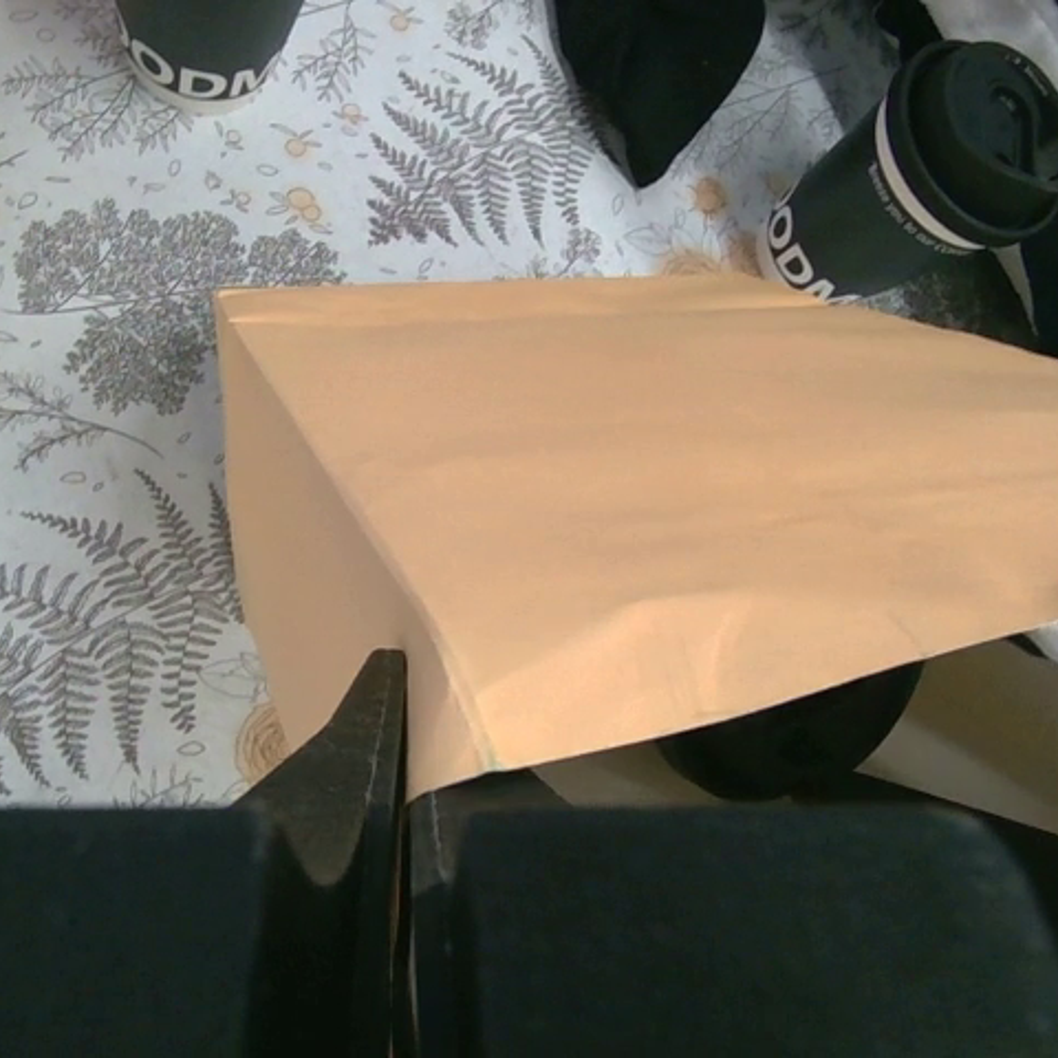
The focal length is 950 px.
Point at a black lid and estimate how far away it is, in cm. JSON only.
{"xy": [988, 164], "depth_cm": 36.3}
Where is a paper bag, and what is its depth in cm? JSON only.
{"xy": [691, 530], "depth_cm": 15.1}
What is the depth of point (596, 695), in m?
0.114
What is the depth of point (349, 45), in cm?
42.6
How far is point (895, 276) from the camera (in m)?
0.428
